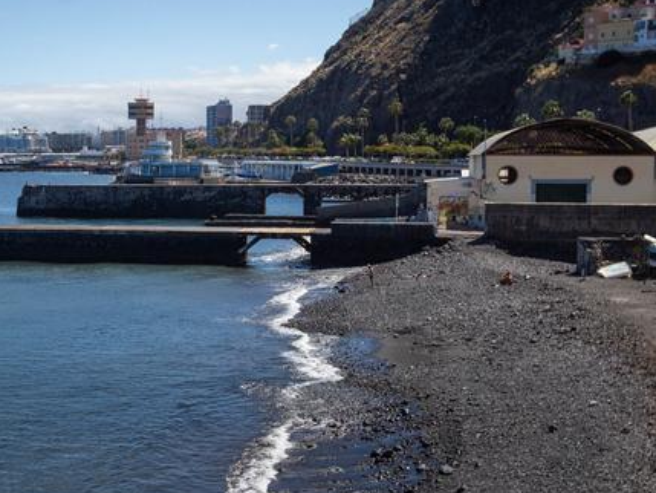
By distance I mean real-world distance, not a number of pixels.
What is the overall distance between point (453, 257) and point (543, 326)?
55.6ft

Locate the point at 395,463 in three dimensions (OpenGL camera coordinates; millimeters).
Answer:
(1451, -4747, -22008)

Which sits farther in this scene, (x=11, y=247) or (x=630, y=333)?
(x=11, y=247)

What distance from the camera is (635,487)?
1861cm

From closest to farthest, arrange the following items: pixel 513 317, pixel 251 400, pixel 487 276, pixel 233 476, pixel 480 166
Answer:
pixel 233 476 < pixel 251 400 < pixel 513 317 < pixel 487 276 < pixel 480 166

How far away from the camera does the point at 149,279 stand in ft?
183

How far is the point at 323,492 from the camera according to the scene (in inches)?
811

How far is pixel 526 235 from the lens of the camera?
52.6 meters

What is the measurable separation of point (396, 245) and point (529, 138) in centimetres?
946

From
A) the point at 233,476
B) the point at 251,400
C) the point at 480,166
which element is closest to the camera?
the point at 233,476

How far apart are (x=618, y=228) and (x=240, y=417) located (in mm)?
30034

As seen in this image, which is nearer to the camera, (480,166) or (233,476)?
(233,476)

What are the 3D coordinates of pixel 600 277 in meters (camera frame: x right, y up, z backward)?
(11.56, -1.33, -43.63)

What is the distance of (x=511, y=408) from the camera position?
2487 cm

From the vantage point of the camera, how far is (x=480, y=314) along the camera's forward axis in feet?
122

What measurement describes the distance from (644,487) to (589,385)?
301 inches

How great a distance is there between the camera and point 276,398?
2822 cm

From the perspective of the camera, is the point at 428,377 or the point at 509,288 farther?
the point at 509,288

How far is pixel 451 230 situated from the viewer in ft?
193

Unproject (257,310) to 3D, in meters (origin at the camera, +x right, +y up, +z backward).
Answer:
(-3.19, -2.86, -44.47)

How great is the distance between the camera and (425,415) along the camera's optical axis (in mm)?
25333

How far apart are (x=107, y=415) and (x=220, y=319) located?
15576 mm

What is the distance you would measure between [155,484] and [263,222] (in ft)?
186
